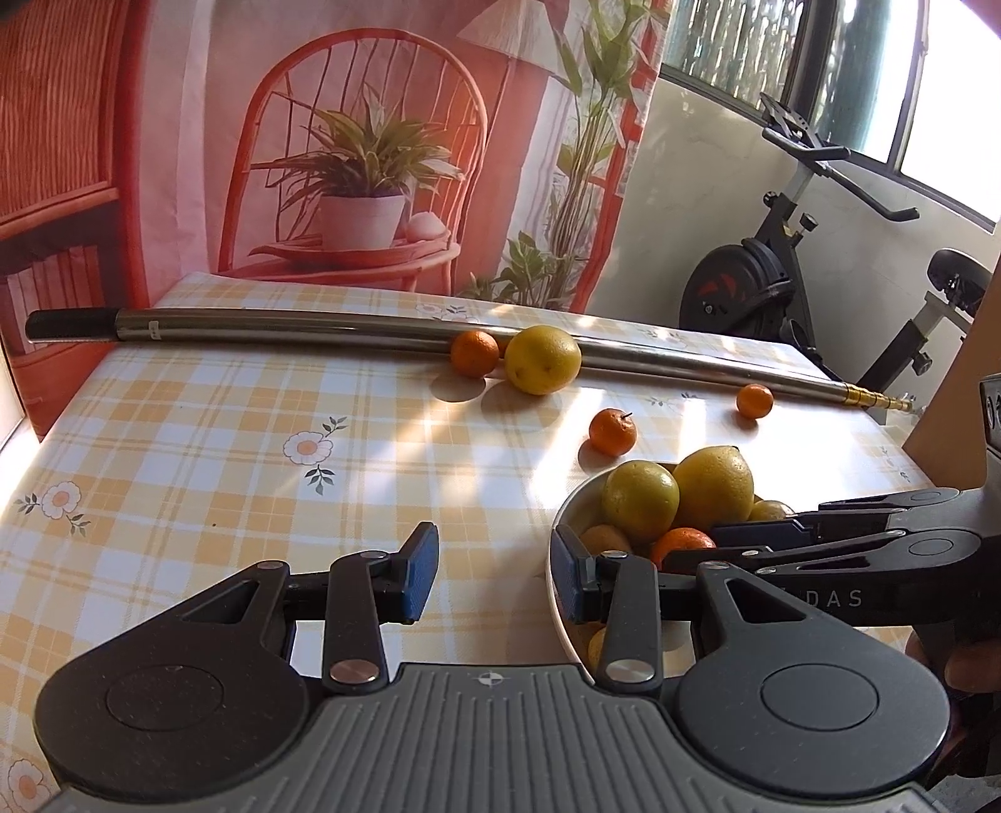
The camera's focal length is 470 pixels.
Query: Confirm or deny: the lemon at <540, 357> is wider than 10 centimetres. Answer in JSON.
Result: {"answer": false}
Query: In this image, which is closer: the exercise bike or the lemon at <540, 357>? Answer in JSON.
Result: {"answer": "lemon"}
